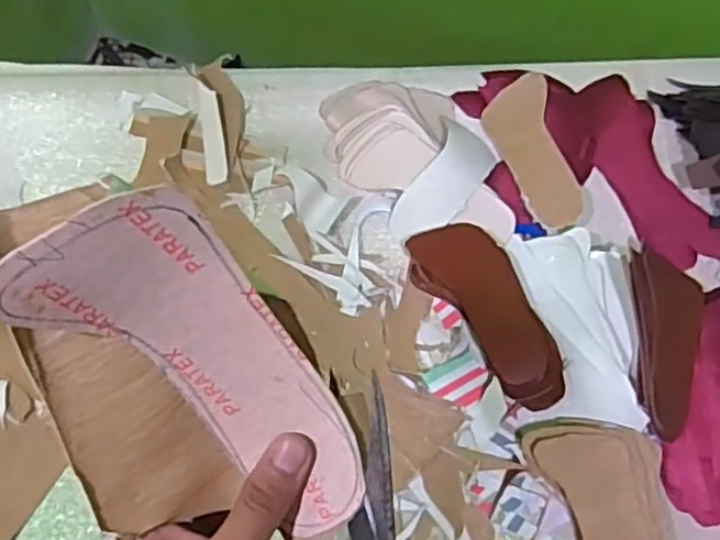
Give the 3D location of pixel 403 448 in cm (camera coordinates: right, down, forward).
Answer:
(4.0, 16.2, 65.9)

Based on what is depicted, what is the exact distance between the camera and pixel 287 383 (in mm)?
289

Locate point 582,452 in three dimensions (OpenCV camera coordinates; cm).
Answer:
(18.9, 15.6, 62.1)

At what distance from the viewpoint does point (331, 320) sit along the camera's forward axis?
0.702 metres

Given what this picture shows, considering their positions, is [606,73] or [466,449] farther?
[606,73]

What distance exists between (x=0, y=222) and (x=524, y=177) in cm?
57.7

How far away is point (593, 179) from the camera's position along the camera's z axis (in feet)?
2.526

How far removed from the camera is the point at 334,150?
2.513 feet

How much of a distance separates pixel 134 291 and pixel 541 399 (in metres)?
0.468

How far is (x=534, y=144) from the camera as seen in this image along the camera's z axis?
0.753 meters

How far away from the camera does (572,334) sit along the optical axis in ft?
2.211

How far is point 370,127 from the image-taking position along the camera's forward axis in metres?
0.760

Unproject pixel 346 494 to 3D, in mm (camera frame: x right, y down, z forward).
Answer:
(-5, 89, 286)

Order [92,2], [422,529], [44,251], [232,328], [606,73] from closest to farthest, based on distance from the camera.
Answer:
1. [44,251]
2. [232,328]
3. [422,529]
4. [606,73]
5. [92,2]

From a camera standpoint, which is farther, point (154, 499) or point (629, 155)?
point (629, 155)

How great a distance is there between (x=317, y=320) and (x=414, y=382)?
111 millimetres

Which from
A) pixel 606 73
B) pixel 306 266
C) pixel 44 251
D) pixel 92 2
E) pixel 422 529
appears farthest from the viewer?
pixel 92 2

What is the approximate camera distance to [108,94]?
0.784 meters

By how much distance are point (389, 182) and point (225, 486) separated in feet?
1.636

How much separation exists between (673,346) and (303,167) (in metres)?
0.398

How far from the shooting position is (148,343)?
0.899 ft

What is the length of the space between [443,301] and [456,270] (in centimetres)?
3.9

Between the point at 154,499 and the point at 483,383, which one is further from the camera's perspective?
the point at 483,383
